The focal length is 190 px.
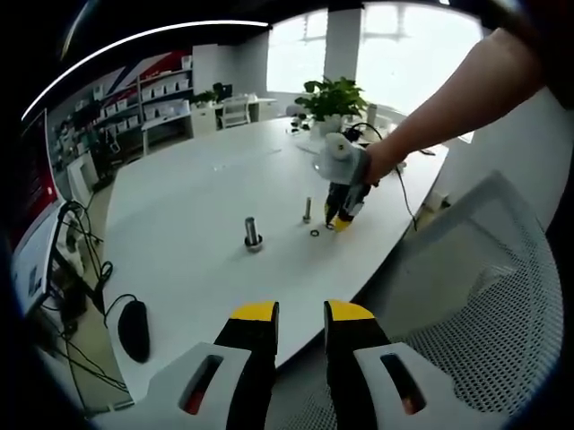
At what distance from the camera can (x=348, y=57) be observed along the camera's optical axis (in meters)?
2.239

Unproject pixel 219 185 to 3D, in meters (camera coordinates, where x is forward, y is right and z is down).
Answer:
(0.538, -0.240, -0.095)

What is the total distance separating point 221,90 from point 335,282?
448.2 centimetres

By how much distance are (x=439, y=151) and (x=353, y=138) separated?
0.829 m

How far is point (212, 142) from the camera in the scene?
2.946ft

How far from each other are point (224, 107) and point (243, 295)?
132.50 inches

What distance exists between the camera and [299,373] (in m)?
0.195

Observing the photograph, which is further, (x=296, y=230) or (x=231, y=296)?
(x=296, y=230)

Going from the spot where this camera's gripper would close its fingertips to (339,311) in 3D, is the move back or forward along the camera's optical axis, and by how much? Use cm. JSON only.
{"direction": "back", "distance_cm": 3.2}

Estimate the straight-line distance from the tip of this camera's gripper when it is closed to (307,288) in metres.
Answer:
0.186

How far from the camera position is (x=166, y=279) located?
282mm

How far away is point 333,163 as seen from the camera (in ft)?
0.873

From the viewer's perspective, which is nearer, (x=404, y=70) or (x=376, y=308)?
(x=376, y=308)

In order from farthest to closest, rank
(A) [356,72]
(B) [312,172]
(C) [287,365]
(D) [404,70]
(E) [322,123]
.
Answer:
(A) [356,72] > (D) [404,70] > (E) [322,123] > (B) [312,172] > (C) [287,365]

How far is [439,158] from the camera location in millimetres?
970

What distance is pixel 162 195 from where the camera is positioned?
19.45 inches

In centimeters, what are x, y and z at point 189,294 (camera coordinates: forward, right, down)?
(26.9, -18.6, 13.2)

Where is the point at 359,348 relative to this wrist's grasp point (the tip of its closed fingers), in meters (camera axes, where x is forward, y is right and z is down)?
(-0.063, 0.028, 0.004)

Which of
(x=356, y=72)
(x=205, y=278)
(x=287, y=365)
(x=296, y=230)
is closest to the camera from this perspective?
(x=287, y=365)

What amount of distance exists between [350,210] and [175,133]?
5.278 m

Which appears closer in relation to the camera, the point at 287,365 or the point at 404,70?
the point at 287,365

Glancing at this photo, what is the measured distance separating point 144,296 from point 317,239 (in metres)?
0.370

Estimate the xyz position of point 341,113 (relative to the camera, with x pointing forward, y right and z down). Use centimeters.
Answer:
(92.2, 23.8, -57.6)

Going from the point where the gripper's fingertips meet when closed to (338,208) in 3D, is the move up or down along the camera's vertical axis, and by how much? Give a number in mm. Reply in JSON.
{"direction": "up", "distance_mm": 68}

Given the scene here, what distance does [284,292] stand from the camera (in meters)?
0.291

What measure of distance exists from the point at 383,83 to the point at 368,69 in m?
0.356

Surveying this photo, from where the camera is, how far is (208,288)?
283 millimetres
